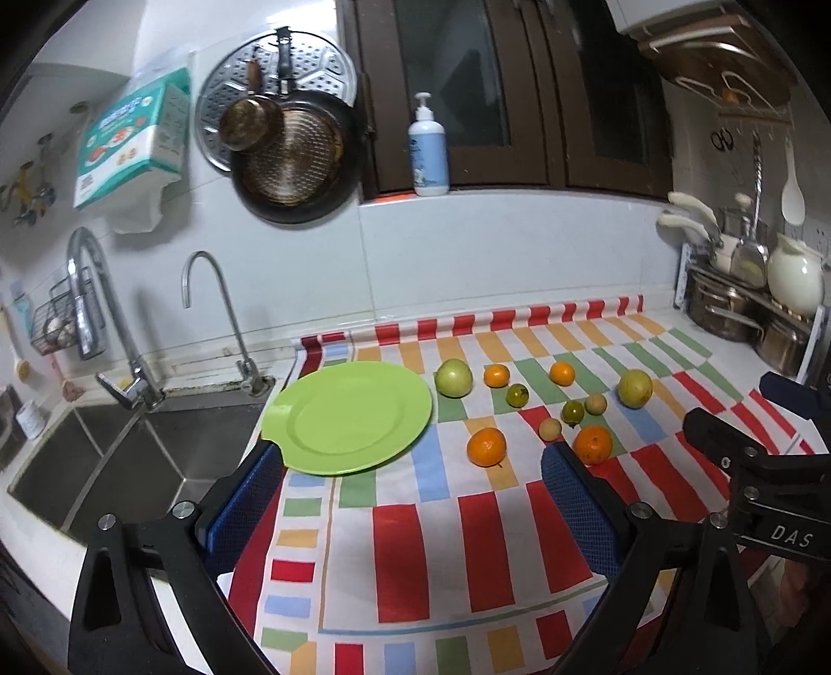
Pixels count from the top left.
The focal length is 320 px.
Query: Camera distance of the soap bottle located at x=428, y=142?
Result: Approximately 43.4 cm.
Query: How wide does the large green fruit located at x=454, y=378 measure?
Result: Somewhere near 4.9 cm.
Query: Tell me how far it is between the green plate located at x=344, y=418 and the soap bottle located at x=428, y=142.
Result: Estimated: 44.0 cm.
